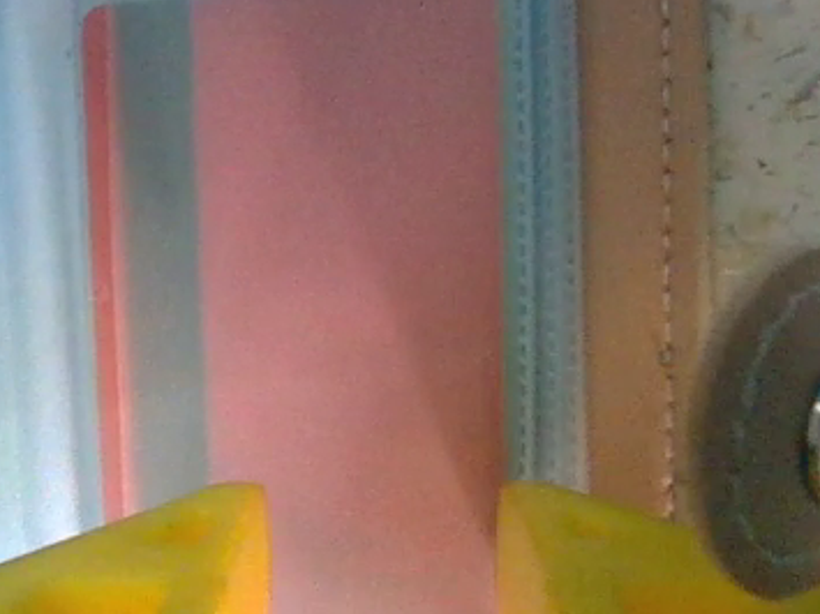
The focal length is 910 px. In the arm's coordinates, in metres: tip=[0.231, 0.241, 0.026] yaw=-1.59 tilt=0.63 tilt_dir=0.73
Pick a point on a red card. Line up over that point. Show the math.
Red card: pixel (340, 324)
Spot straight below the gripper: (418, 500)
Gap right in the picture ≈ -0.008 m
Gap up in the picture ≈ 0.020 m
Picture right, in the arm's axes = (cos(yaw), sin(yaw)) = (cos(-1.59), sin(-1.59)) = (-0.019, -1.000)
Picture up, in the arm's axes = (-sin(yaw), cos(yaw)) = (1.000, -0.019)
Move = gap right × picture right + gap up × picture up = -0.008 × (-0.019, -1.000) + 0.020 × (1.000, -0.019) = (0.020, 0.008) m
New position = tip + move = (0.231, 0.241) + (0.020, 0.008) = (0.251, 0.249) m
Length of the move = √(0.020² + 0.008²) = 0.022 m
Lined up before moving (within 0.02 m)? 0.022 ≥ 0.02, so no
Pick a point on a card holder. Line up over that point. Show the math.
Card holder: pixel (643, 93)
Spot straight below the gripper: (418, 500)
Gap right in the picture ≈ 0.024 m
Gap up in the picture ≈ 0.045 m
Picture right, in the arm's axes = (cos(yaw), sin(yaw)) = (cos(-1.59), sin(-1.59)) = (-0.019, -1.000)
Picture up, in the arm's axes = (-sin(yaw), cos(yaw)) = (1.000, -0.019)
Move = gap right × picture right + gap up × picture up = 0.024 × (-0.019, -1.000) + 0.045 × (1.000, -0.019) = (0.045, -0.025) m
New position = tip + move = (0.231, 0.241) + (0.045, -0.025) = (0.276, 0.216) m
Length of the move = √(0.045² + (-0.025)²) = 0.051 m
Lined up before moving (within 0.02 m)? 0.051 ≥ 0.02, so no
